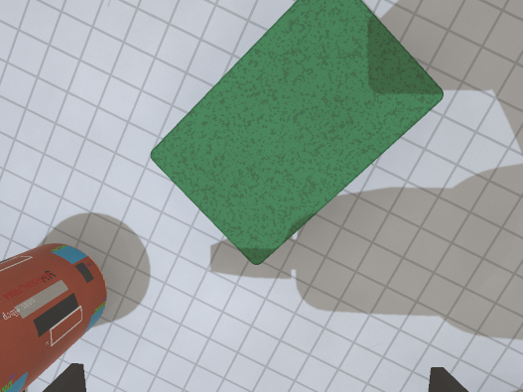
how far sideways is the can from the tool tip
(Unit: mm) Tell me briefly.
88 millimetres left, roughly.
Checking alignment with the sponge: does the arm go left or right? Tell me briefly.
right
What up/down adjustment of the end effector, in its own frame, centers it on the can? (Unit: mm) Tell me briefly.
Target offset 1 millimetre up.
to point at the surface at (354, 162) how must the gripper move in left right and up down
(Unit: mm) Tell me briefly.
42 millimetres right and 56 millimetres up in the gripper frame.
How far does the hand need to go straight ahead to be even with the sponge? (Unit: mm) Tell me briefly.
73 millimetres ahead.
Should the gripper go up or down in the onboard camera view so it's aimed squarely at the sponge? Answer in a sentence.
Move the hand up.
